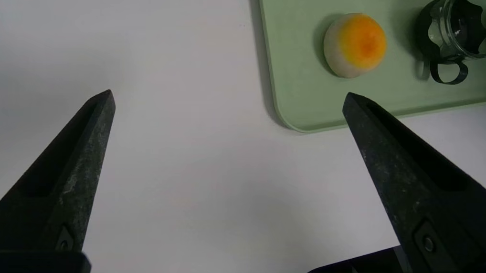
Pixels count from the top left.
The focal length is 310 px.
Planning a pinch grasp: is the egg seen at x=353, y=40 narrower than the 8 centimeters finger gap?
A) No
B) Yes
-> B
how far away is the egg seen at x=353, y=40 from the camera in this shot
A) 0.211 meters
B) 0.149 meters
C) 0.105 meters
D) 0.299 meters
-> D
